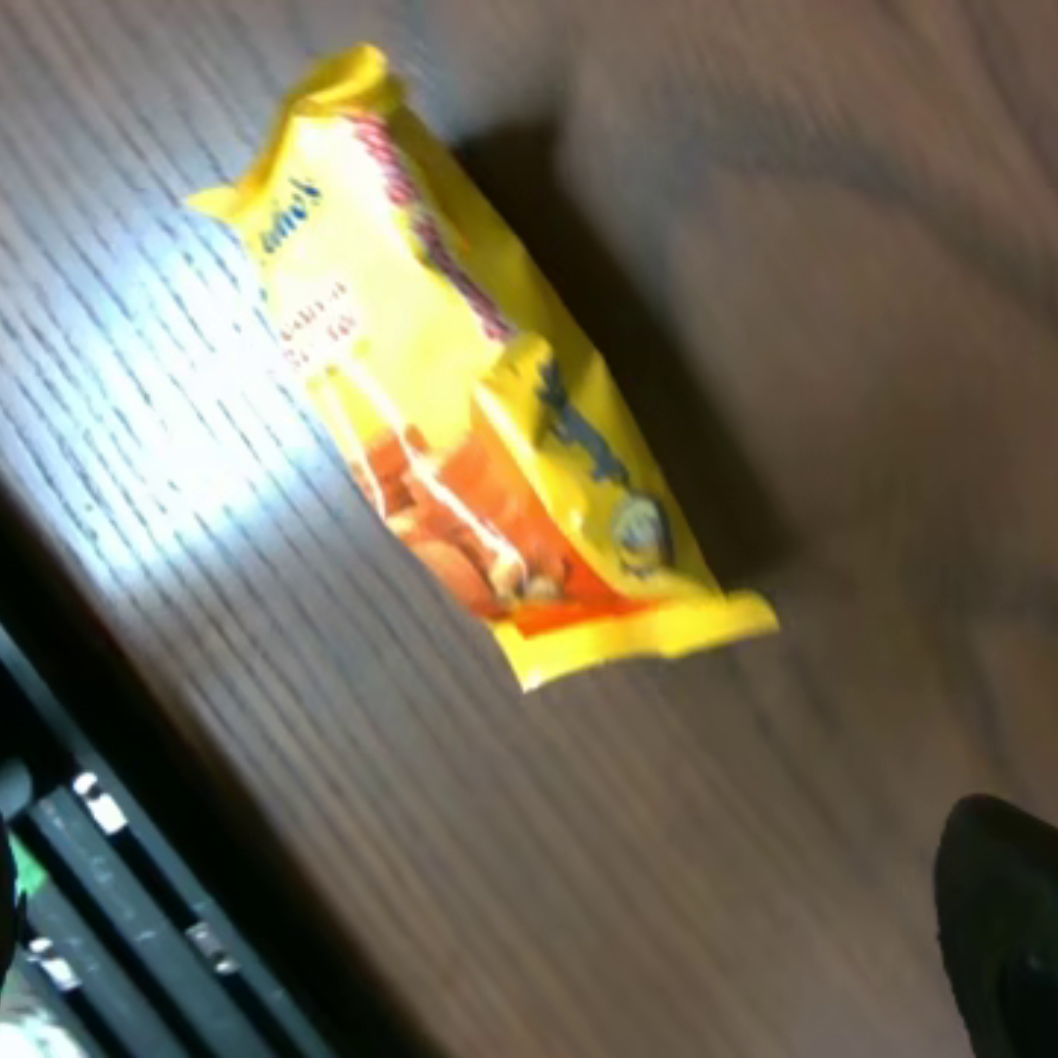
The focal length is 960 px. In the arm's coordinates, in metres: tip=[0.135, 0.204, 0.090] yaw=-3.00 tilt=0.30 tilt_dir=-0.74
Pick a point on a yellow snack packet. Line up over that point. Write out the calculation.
Yellow snack packet: at (448, 365)
Where the gripper would land: (554, 624)
Error right in the picture ~ -0.014 m
Error up in the picture ~ 0.048 m
Picture right, in the arm's axes = (cos(yaw), sin(yaw)) = (cos(-3.00), sin(-3.00)) = (-0.990, -0.141)
Picture up, in the arm's axes = (-sin(yaw), cos(yaw)) = (0.141, -0.990)
Move = error right * picture right + error up * picture up = -0.014 * (-0.990, -0.141) + 0.048 * (0.141, -0.990) = (0.021, -0.046) m
Goal = tip + move = (0.135, 0.204) + (0.021, -0.046) = (0.156, 0.158) m
Length of the move = sqrt(0.021**2 + (-0.046)**2) = 0.051 m
Lined up to begin with (within 0.02 m)? 0.051 >= 0.02, so no
